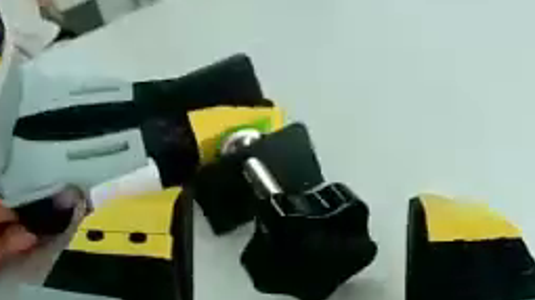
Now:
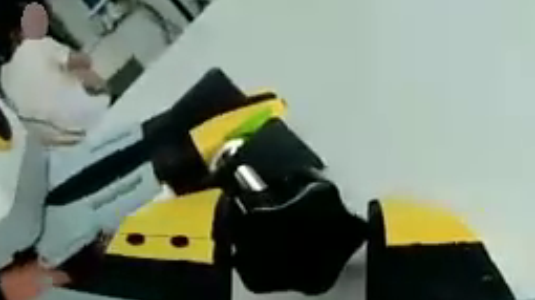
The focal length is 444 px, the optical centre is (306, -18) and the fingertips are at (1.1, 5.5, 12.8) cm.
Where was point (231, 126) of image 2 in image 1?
[235, 122]
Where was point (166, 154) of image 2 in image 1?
[162, 128]
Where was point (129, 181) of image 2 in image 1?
[112, 142]
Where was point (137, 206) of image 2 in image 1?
[115, 175]
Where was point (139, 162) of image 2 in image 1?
[126, 126]
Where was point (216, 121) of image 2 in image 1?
[217, 111]
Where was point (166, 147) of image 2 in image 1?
[163, 121]
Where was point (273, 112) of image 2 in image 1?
[275, 120]
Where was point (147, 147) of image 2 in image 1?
[139, 113]
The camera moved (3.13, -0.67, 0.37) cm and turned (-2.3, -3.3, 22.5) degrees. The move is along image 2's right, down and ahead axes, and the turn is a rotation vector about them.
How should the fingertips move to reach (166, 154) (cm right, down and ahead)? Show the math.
Same point in image 1: (162, 128)
Lens distortion: too large to triangulate
Estimated depth ≈ 17.4 cm
Right of the camera ≈ -6.0 cm
Down from the camera ≈ 7.4 cm
Offset = (right, down, depth) − fingertips = (-6.0, 7.4, 17.4) − (1.1, 5.5, 12.8) = (-7.1, 1.9, 4.6) cm
If I closed now, would that point be between the fingertips? no
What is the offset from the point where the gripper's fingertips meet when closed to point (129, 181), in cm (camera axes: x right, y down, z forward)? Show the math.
Same point in image 1: (112, 142)
Lens distortion: too large to triangulate
Estimated depth ≈ 16.5 cm
Right of the camera ≈ -7.6 cm
Down from the camera ≈ 8.5 cm
Offset = (right, down, depth) − fingertips = (-7.6, 8.5, 16.5) − (1.1, 5.5, 12.8) = (-8.7, 3.0, 3.7) cm
If I closed now, would that point be between the fingertips? no
